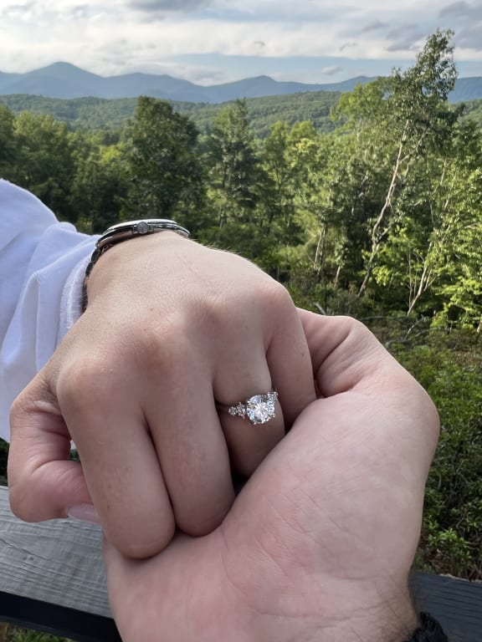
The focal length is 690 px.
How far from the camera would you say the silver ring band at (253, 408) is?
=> 0.220 metres
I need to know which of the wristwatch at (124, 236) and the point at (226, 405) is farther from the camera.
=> the wristwatch at (124, 236)
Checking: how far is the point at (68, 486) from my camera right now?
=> 0.210 metres
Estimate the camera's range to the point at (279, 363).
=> 0.231 metres
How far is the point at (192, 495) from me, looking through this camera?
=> 0.207 metres
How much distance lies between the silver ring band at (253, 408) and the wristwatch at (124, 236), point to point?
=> 0.107 metres
